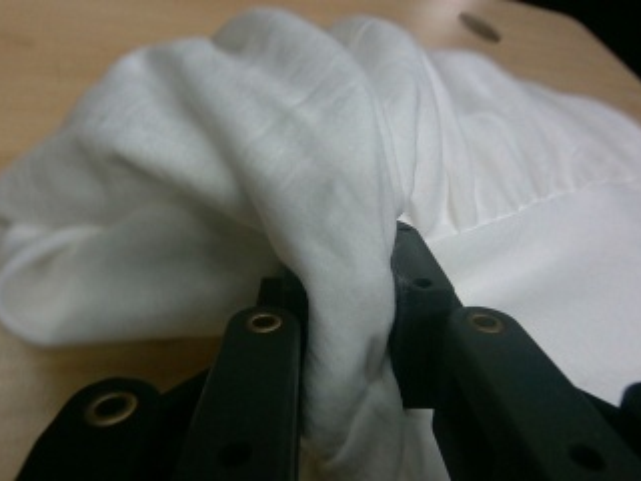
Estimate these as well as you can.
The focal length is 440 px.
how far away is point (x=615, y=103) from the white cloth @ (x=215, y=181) About 51.9 centimetres
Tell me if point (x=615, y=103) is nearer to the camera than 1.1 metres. Yes
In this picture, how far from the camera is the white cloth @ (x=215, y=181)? About 8.8 centimetres
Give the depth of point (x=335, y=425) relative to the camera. About 7.6 centimetres
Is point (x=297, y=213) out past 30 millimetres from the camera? Yes
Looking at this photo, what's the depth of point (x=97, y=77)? About 20.9 centimetres
